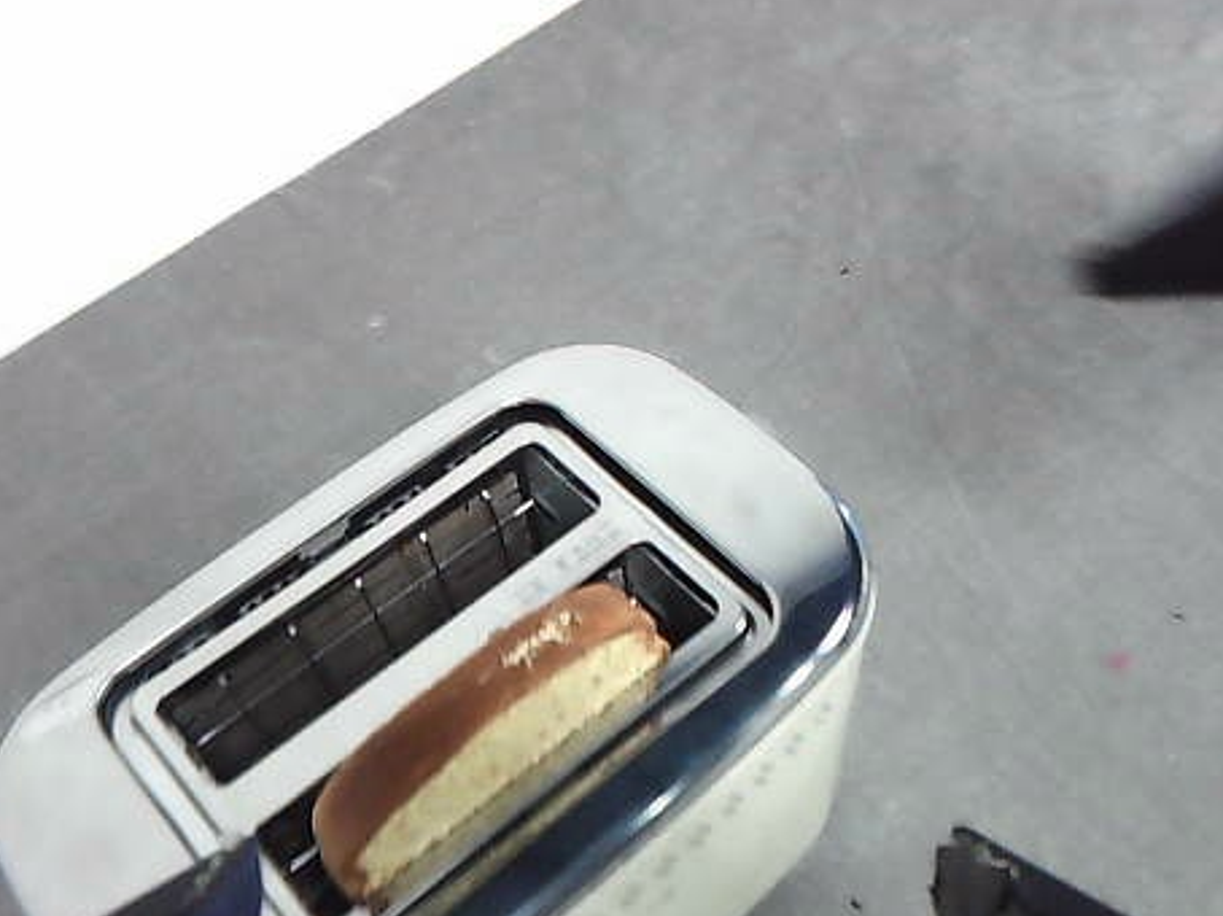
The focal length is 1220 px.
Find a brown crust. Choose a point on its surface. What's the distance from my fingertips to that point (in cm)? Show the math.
Where the fingertips would meet: pixel (601, 873), depth ≈ 13.3 cm
Brown crust: pixel (532, 650), depth ≈ 29.2 cm
Forward = object depth - fingertip depth = 29.2 - 13.3 = 15.9 cm
Right of the fingertips ≈ -1.7 cm
Down from the fingertips ≈ -2.1 cm
Distance = √(forward² + right² + down²) = √(15.9² + (-1.7)² + (-2.1)²) = 16.1 cm
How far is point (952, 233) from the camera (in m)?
0.671
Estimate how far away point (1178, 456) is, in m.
0.580
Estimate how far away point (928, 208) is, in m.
0.681
